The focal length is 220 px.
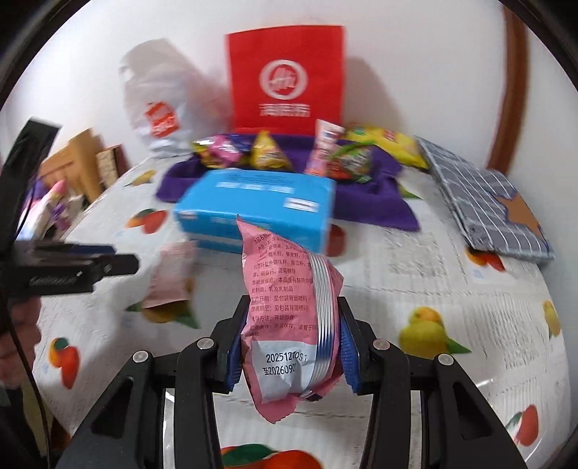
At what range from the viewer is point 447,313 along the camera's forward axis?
17.4 cm

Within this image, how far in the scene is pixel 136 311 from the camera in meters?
0.174

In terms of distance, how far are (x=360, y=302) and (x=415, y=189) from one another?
251mm

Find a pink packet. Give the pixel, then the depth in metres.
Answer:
(289, 307), 0.085 metres

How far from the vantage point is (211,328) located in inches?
6.73

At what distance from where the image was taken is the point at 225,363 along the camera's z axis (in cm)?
6.7

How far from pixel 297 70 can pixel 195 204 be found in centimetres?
32.3

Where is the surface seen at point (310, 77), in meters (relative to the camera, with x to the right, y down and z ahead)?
(0.030, -0.310, 0.323)

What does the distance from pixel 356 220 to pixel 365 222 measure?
11mm

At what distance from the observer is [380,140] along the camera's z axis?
40.2 cm

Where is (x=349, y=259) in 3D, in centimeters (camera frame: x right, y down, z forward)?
(5.9, 1.5, 22.8)

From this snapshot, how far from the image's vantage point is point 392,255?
23.0 centimetres

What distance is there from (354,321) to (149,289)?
0.206 meters

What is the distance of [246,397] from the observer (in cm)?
12.9

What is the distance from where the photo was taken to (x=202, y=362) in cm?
6.5

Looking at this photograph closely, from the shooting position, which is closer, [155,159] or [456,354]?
[456,354]

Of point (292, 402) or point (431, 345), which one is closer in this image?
point (292, 402)

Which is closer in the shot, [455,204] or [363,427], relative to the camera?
[363,427]
